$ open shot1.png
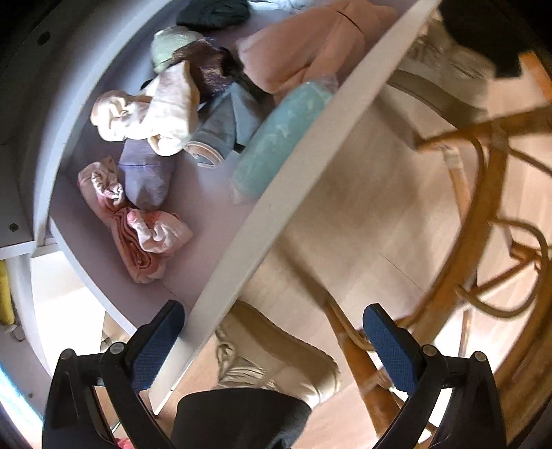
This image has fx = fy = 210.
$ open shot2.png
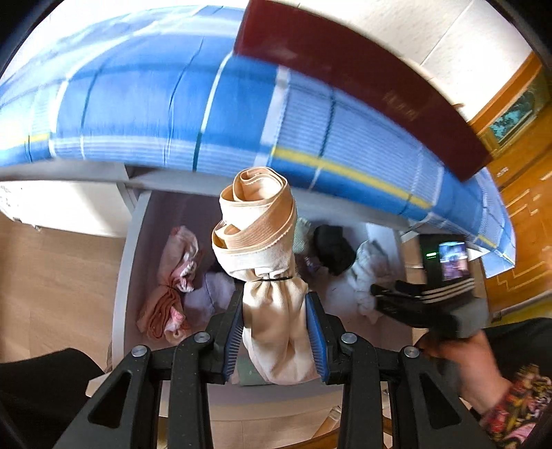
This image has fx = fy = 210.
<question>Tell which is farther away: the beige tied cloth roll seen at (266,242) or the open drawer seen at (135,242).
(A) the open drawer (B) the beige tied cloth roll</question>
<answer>A</answer>
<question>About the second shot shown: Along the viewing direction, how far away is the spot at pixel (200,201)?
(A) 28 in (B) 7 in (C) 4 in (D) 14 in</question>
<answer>D</answer>
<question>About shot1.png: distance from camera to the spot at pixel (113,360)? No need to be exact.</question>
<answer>2 in</answer>
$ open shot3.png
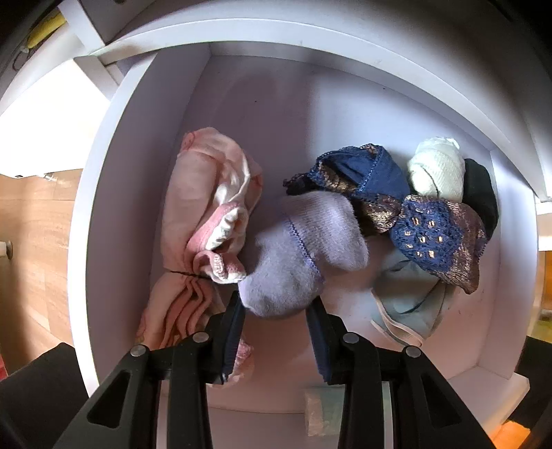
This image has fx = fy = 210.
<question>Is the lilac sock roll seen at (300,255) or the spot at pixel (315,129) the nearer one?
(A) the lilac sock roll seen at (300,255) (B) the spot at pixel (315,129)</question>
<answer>A</answer>
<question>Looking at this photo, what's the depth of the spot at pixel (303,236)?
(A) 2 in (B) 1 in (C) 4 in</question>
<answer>C</answer>
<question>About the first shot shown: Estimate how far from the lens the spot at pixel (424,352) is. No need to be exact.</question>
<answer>2 in</answer>
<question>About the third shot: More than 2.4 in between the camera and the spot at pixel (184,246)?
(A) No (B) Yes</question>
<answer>B</answer>
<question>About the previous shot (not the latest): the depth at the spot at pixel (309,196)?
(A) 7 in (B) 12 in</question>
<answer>B</answer>
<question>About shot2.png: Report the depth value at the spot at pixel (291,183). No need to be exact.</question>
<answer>6 in</answer>
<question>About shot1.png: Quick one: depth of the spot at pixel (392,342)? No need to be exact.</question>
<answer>3 in</answer>
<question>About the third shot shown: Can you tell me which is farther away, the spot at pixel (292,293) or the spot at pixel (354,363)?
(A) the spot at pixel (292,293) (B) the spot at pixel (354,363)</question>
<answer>A</answer>
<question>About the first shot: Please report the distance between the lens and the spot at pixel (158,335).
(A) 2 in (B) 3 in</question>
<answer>B</answer>
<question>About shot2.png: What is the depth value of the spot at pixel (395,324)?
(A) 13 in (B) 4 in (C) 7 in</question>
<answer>A</answer>
